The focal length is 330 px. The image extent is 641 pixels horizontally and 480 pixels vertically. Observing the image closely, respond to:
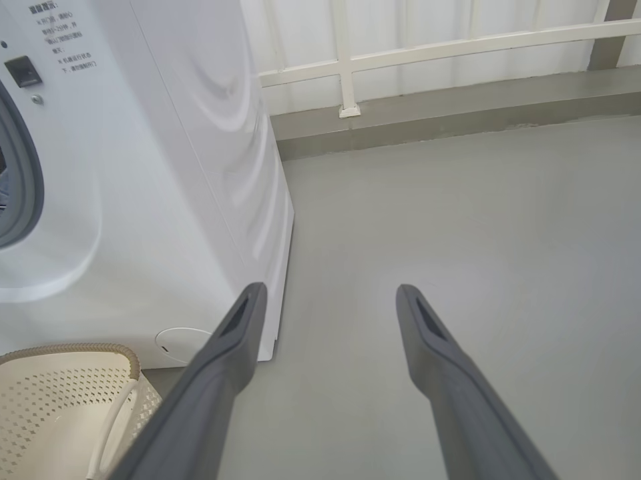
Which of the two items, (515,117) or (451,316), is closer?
(451,316)

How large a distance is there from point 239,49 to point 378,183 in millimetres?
457

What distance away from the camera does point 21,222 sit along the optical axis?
35.5 cm

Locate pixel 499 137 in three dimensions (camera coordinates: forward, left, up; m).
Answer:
(0.899, -0.493, 0.283)

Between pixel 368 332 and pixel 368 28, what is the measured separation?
2.850 ft

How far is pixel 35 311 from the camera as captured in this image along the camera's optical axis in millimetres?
433

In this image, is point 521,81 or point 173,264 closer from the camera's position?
point 173,264

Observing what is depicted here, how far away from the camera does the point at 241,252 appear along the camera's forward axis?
428 millimetres

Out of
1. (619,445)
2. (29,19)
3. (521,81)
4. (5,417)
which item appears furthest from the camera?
(521,81)

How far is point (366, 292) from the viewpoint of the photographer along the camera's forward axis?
1.921ft

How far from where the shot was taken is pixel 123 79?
24.3cm

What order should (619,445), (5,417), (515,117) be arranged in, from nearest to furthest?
1. (619,445)
2. (5,417)
3. (515,117)

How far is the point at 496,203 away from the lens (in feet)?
2.29

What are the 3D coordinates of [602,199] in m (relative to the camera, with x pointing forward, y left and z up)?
(0.648, -0.571, 0.083)

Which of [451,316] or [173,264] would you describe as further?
[451,316]

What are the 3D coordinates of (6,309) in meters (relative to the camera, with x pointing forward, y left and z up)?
(0.430, 0.430, -0.096)

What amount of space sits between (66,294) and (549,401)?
62.0cm

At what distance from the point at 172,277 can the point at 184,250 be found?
2.03 inches

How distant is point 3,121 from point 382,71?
1012mm

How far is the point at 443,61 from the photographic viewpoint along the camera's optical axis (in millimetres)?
1030

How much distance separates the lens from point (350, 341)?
51.8 cm

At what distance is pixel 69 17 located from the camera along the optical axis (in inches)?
8.53

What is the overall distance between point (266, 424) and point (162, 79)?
1.422 feet
